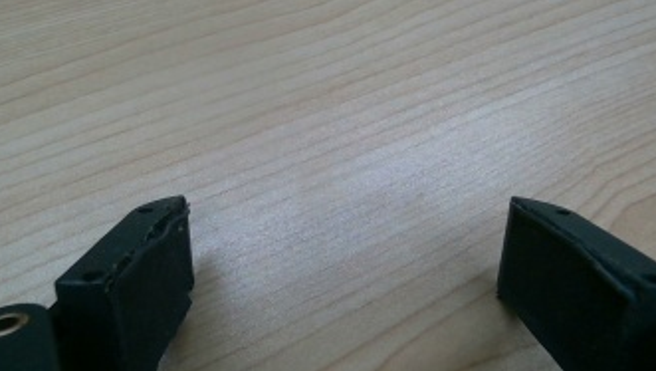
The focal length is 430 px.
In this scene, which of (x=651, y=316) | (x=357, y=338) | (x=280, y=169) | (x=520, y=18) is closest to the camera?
(x=651, y=316)

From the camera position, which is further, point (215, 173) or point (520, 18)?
point (520, 18)

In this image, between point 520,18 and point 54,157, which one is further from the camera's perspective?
point 520,18

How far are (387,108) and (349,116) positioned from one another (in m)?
0.012

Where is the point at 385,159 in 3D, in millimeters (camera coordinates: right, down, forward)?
(16, -7, 123)

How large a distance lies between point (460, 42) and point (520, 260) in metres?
0.088

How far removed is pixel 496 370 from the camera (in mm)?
96

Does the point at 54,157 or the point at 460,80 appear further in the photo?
the point at 460,80

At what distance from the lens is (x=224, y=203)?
0.372 ft

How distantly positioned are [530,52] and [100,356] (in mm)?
149

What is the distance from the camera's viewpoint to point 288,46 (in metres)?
0.143

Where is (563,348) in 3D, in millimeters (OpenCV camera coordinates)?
(41, 28, 76)

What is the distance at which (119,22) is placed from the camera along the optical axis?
0.480 feet

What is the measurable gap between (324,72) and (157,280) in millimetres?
89

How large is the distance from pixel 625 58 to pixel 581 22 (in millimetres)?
19

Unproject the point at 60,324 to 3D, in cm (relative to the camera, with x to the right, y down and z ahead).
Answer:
(-3.9, 2.0, 6.0)

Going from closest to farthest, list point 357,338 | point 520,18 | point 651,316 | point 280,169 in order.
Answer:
point 651,316 → point 357,338 → point 280,169 → point 520,18

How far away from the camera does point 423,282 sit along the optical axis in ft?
0.346

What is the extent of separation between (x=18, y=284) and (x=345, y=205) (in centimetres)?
8.4

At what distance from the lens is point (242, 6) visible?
0.153 metres

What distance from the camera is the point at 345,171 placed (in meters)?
0.120

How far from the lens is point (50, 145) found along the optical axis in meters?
0.120

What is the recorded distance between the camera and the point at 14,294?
98 mm
